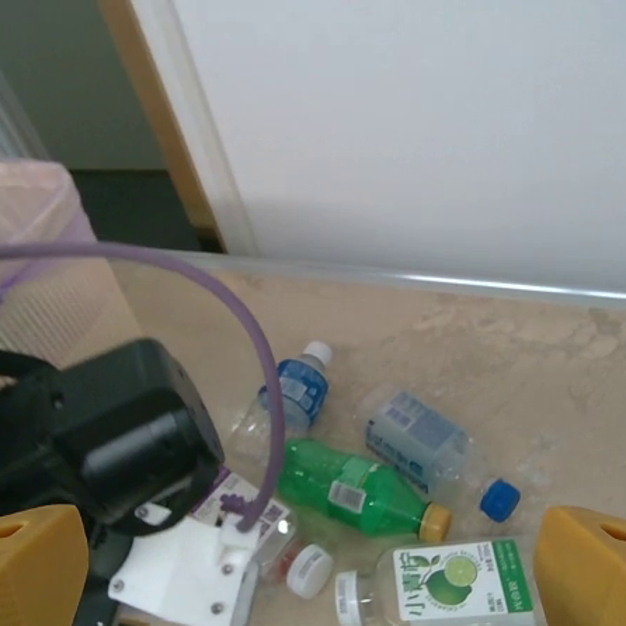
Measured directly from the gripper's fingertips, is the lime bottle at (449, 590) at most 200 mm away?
no
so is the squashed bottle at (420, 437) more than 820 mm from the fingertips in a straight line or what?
no
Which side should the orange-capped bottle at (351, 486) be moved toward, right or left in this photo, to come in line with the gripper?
left
